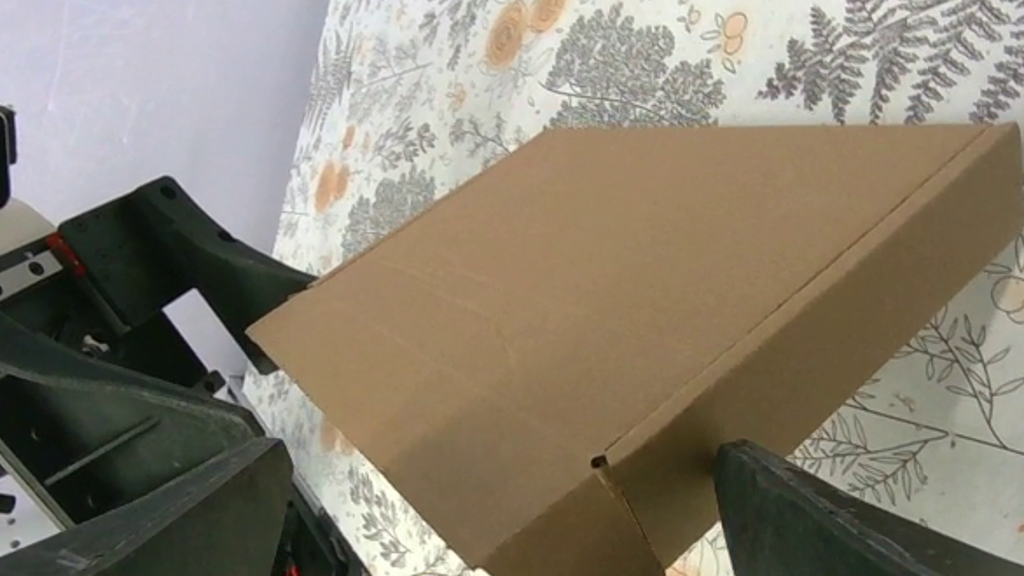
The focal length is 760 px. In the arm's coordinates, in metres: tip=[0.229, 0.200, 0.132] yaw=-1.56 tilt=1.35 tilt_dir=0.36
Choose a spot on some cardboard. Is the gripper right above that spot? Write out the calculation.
Cardboard: at (638, 306)
Going straight down, the gripper lands at: (521, 454)
Offset right in the image: about 0.000 m
Offset up in the image: about 0.038 m
Image right, in the arm's axes = (cos(yaw), sin(yaw)) = (cos(-1.56), sin(-1.56)) = (0.011, -1.000)
Image up, in the arm's axes = (-sin(yaw), cos(yaw)) = (1.000, 0.011)
Move = offset right * image right + offset up * image up = 0.000 * (0.011, -1.000) + 0.038 * (1.000, 0.011) = (0.038, 0.000) m
Goal = tip + move = (0.229, 0.200) + (0.038, 0.000) = (0.267, 0.200) m
Distance to move = sqrt(0.038^2 + 0.000^2) = 0.038 m
Lined up (within 0.02 m)? 0.038 >= 0.02, so no
